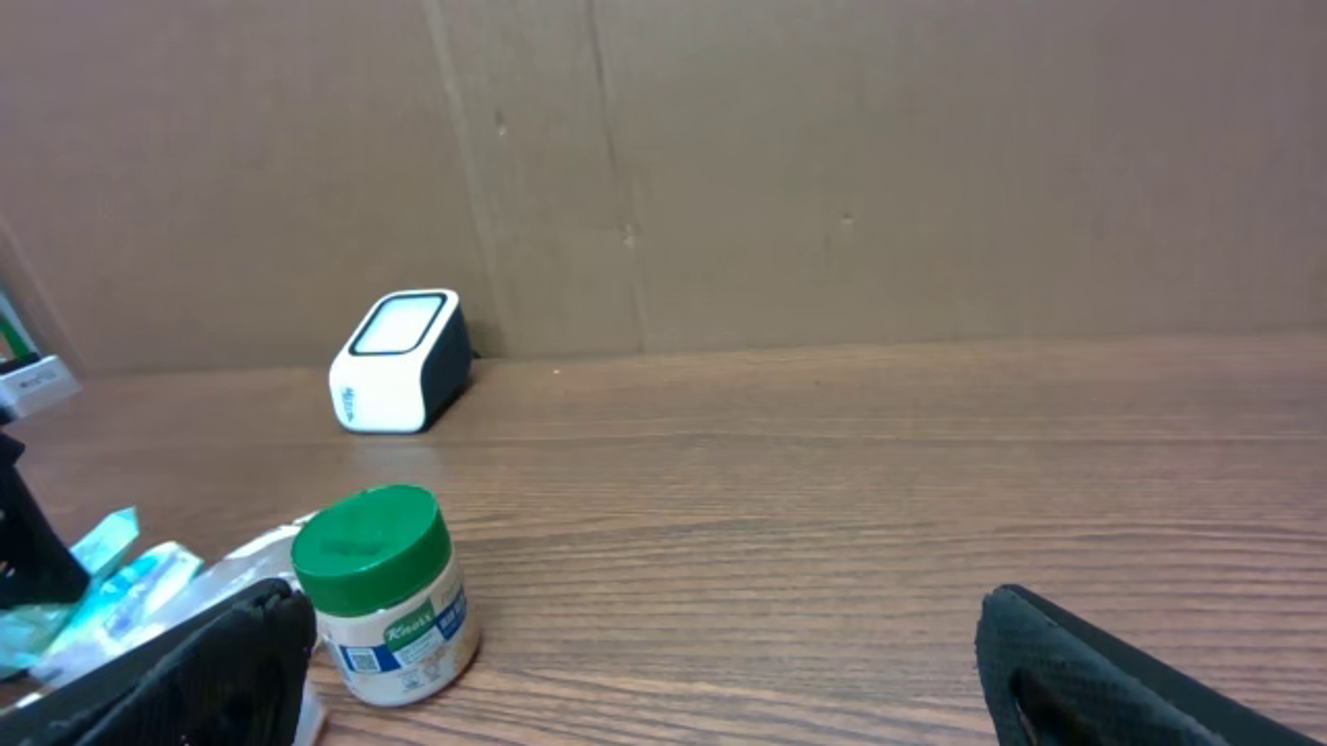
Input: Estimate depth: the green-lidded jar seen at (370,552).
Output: 290 millimetres
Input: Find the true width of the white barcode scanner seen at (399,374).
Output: 115 millimetres
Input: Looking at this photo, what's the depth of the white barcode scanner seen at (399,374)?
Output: 556 millimetres
